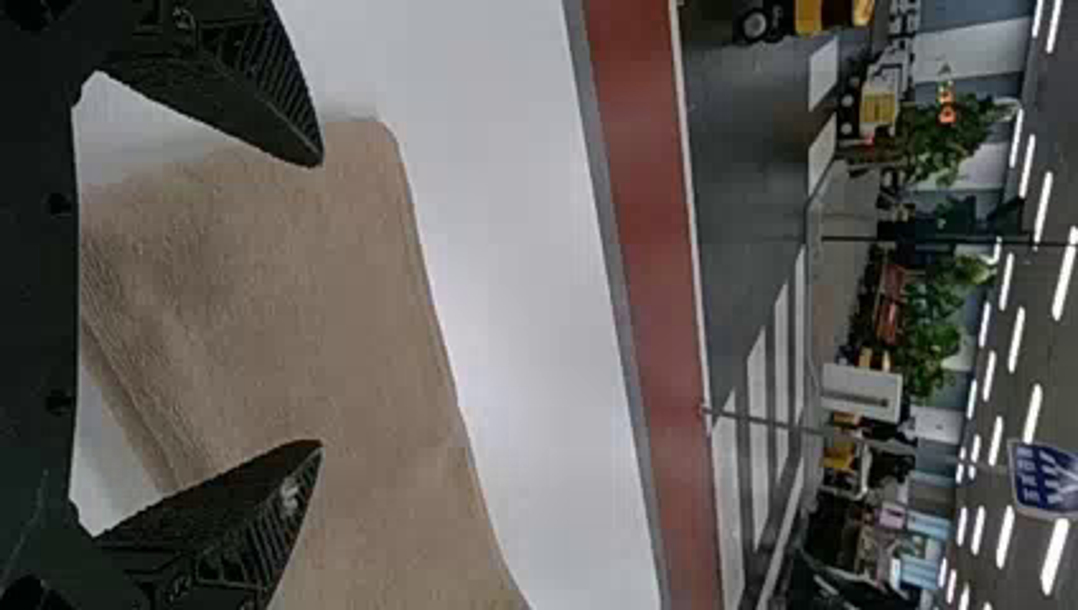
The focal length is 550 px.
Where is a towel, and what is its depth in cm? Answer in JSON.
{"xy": [263, 336], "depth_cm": 27.3}
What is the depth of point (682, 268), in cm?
308.4
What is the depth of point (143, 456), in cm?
23.6
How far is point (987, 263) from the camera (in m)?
9.455
